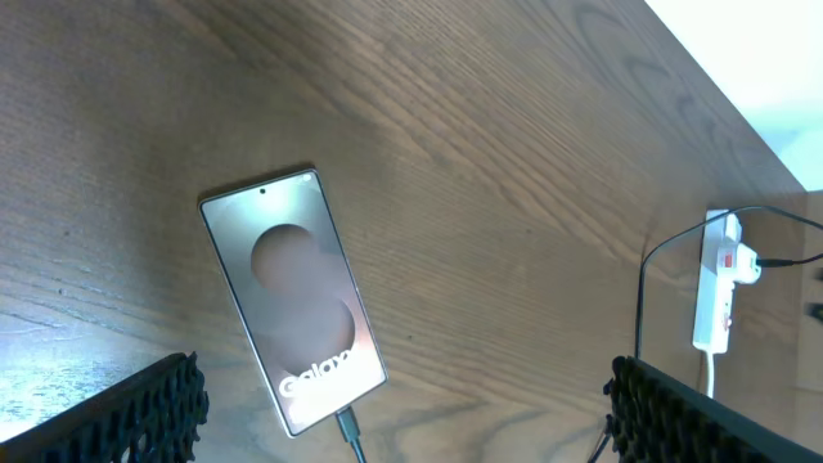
Suppose you list the objects from nearest to farthest relative to the camera. Is the phone listed earlier than the white adapter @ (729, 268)? -> yes
On the horizontal interval spanning the centers of the phone and the white adapter, which end, left or right, is the phone at? -> left
To slide the white adapter horizontally in the image until it touches the phone, which way does the white adapter move, right or left? -> left
